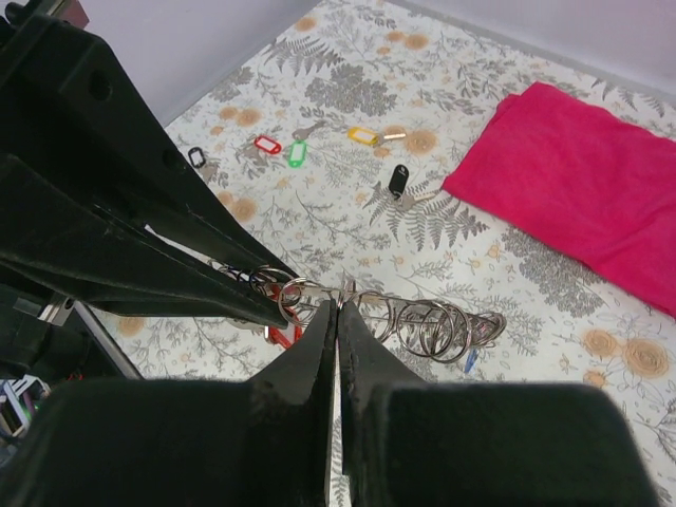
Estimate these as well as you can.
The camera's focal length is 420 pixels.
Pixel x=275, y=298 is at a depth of 18 cm.
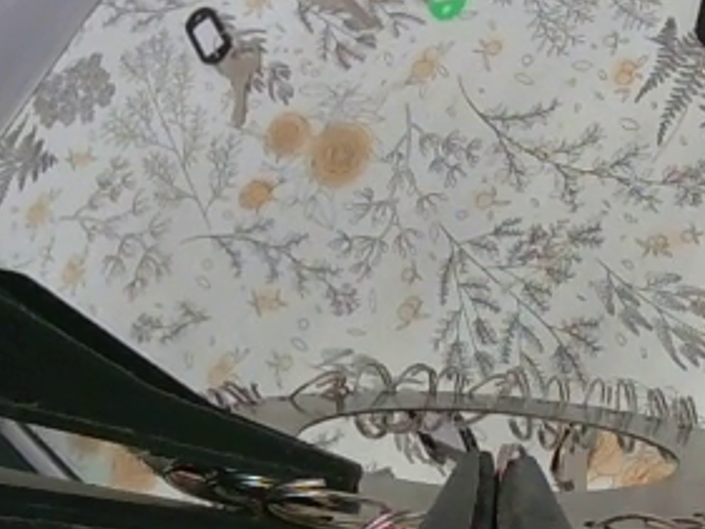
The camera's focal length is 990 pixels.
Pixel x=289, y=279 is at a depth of 55 cm.
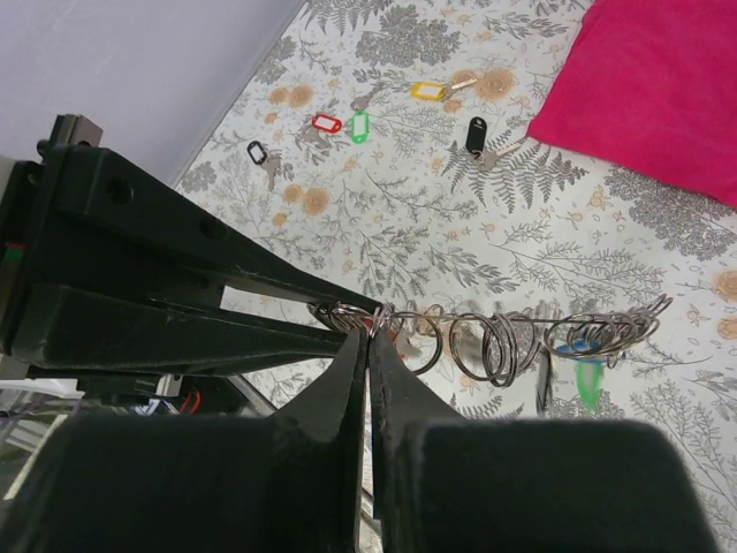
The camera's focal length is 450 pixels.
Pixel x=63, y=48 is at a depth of 57 cm.
